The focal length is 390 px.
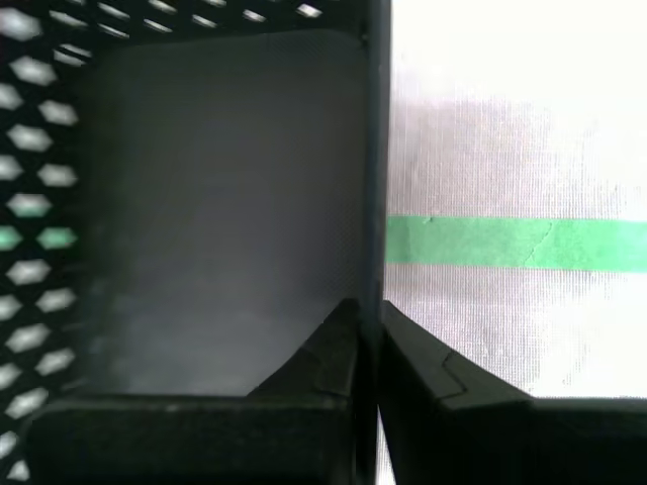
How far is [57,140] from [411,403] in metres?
0.186

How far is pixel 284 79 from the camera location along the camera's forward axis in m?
0.162

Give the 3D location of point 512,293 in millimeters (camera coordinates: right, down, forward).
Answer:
(69, 18, 149)

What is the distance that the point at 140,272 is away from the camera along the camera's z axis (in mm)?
176

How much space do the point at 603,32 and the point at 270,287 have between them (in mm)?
163

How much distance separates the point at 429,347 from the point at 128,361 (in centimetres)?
15.5

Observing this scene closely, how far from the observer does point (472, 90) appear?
155 mm

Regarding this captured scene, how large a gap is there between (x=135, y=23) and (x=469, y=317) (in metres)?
0.184

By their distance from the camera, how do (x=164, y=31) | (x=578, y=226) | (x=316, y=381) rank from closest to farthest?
1. (x=316, y=381)
2. (x=578, y=226)
3. (x=164, y=31)

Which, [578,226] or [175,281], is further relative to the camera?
[175,281]

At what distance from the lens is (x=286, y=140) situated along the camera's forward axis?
0.532ft

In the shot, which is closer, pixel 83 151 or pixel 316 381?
pixel 316 381

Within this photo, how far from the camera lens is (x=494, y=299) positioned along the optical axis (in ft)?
0.490

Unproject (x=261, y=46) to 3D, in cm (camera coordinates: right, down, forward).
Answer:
(-2.9, -8.4, 16.4)

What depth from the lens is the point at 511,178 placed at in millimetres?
151

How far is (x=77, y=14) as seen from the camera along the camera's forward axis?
0.524 feet

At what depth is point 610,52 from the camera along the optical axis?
5.80 inches

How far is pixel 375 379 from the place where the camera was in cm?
8.4

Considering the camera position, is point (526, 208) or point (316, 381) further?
point (526, 208)

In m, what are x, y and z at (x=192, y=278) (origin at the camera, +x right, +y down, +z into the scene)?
(-0.061, 0.014, 0.171)

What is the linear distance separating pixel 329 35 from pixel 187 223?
0.099m

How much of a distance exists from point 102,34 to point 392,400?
0.192 meters

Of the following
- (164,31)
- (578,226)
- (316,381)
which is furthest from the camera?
(164,31)
